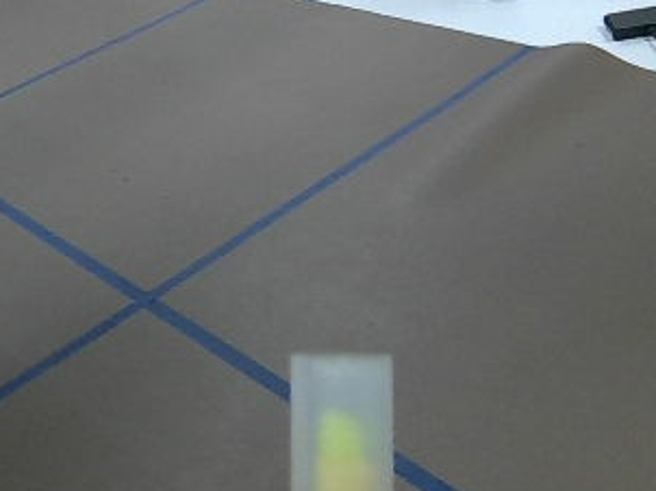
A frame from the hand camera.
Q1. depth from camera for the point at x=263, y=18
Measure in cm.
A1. 99.0 cm from the camera.

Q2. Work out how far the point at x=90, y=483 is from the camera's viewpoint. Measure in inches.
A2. 20.0 in, roughly.

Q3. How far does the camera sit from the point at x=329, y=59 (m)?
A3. Depth: 0.876 m.

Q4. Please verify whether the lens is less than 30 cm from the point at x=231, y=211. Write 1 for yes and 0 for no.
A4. 0

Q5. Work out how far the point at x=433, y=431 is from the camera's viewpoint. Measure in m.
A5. Around 0.500 m.

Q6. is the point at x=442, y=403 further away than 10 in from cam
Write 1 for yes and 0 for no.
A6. 1

